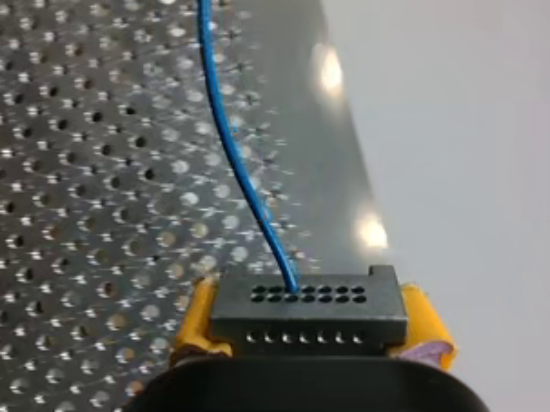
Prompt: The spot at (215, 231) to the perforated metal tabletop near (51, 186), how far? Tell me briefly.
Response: Best guess: 9.6 cm.

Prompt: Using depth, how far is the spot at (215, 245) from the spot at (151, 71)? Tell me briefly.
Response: Around 11.1 cm, point to point.

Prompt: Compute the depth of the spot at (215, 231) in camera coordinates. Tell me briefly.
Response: Close to 33.1 cm.

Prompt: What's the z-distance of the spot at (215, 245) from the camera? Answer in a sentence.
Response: It's roughly 33.0 cm from the lens.

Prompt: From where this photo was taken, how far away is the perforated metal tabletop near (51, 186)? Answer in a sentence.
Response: It's roughly 32.2 cm from the lens.

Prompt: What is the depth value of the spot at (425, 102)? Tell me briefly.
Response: Estimated at 35.4 cm.

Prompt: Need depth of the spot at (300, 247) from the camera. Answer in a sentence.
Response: It's roughly 33.6 cm from the lens.

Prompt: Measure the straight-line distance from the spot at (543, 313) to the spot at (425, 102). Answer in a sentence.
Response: I'd say 15.9 cm.

